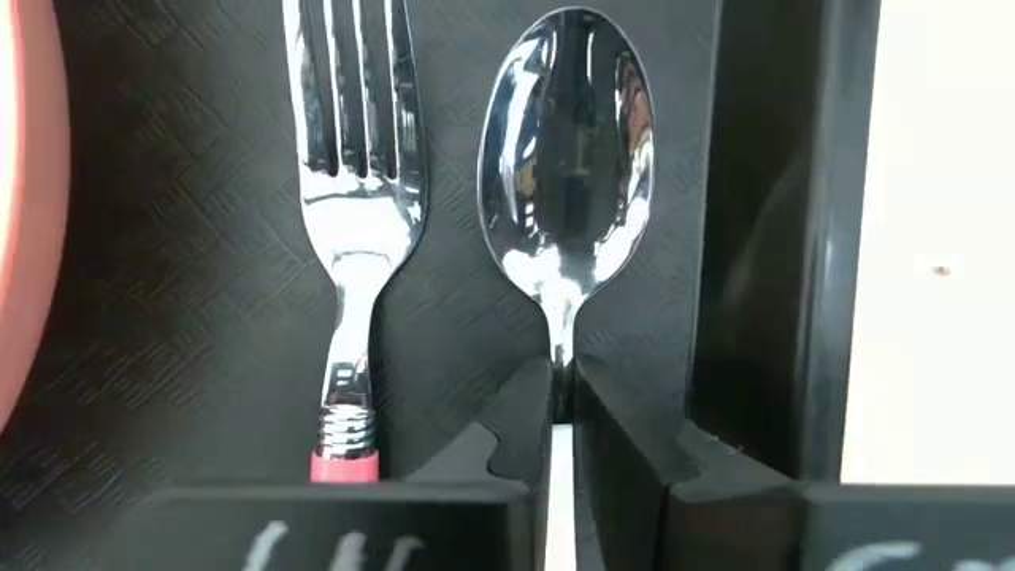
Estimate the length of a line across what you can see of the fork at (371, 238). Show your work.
True span ~ 2.2 cm
Edge pixels: (311, 242), (420, 236)
Span in the image = sqrt((420 - 311)**2 + (242 - 236)**2) = 109 px
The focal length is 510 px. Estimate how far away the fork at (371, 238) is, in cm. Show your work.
Depth = focal length * true span / span in the image = 510 * 2.2 / 109 = 10.3 cm
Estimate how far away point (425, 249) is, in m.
0.11
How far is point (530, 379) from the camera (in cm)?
9.0
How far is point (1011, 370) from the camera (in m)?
0.11
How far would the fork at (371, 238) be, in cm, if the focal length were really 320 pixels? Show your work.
Depth = focal length * true span / span in the image = 320 * 2.2 / 109 = 6.5 cm
